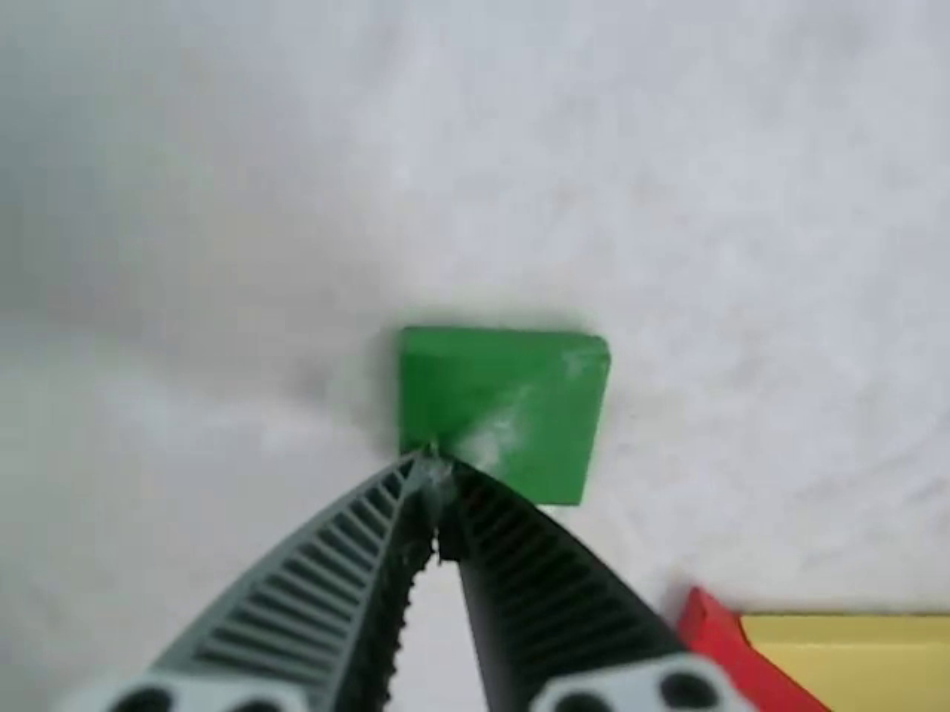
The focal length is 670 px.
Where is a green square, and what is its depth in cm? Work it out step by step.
Pixel: (512, 402)
Endpoints: (398, 410), (598, 419)
Size in pixels = sqrt((598 - 398)**2 + (419 - 410)**2) = 200 px
Actual size ~ 3.7 cm
Distance from the camera = focal length * actual size / size in pixels = 670 * 3.7 / 200 = 12.4 cm
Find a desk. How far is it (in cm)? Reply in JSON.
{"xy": [742, 178], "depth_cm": 10.5}
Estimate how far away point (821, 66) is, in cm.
9.6
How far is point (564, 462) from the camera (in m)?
0.128
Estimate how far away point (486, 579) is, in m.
0.097
